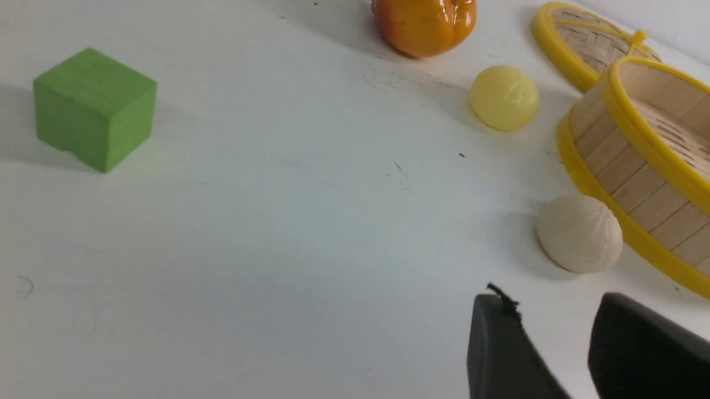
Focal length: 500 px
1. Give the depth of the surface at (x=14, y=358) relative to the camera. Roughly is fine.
About 17cm
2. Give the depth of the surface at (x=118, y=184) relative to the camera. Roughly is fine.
About 23cm
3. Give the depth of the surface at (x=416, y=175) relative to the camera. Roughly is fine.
About 32cm
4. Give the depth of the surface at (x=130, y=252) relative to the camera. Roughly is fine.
About 21cm
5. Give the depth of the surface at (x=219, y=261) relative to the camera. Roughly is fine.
About 23cm
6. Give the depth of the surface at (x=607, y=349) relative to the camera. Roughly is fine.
About 11cm
